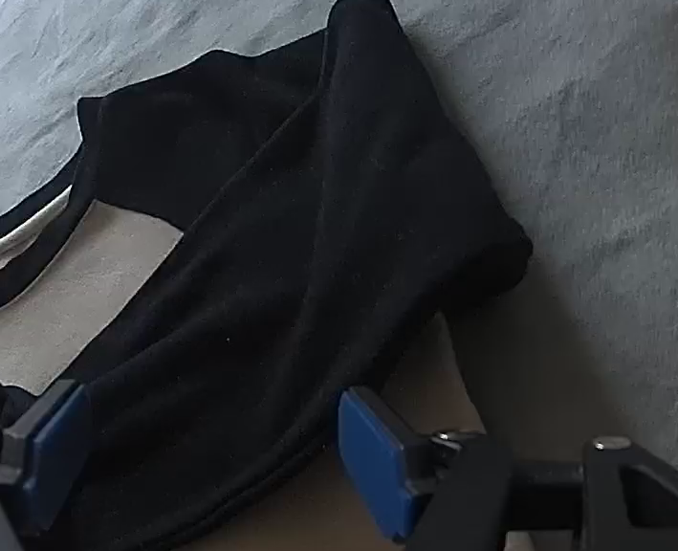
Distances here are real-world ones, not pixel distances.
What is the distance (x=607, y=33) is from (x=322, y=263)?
12.5cm

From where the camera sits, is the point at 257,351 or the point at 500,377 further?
the point at 257,351

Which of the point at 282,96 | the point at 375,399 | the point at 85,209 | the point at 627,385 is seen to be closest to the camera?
the point at 375,399

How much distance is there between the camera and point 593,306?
19.1cm

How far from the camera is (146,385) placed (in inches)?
9.90

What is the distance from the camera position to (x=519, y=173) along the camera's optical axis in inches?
8.70

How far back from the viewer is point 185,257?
0.918 feet

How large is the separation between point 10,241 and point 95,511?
18.3cm

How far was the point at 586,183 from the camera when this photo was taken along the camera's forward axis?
207 mm

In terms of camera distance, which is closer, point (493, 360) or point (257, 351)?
point (493, 360)

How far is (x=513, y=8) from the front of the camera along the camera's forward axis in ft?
0.810

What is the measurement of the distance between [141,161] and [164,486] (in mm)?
154

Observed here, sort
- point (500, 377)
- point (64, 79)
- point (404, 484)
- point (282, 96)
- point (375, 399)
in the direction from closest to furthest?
1. point (404, 484)
2. point (375, 399)
3. point (500, 377)
4. point (282, 96)
5. point (64, 79)

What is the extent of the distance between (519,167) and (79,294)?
0.202 m

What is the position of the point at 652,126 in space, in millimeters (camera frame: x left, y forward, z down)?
(-98, 201, -43)

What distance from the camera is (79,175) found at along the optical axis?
0.330 m

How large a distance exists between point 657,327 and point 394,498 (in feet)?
0.369

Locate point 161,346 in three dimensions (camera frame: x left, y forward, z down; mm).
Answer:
(64, 254, 26)

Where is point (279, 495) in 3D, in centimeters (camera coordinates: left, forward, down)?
(1.7, 21.2, 6.8)

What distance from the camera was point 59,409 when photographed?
0.113m

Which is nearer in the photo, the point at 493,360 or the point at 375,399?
the point at 375,399

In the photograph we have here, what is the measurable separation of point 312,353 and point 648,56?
0.144 meters

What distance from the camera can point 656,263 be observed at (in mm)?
186
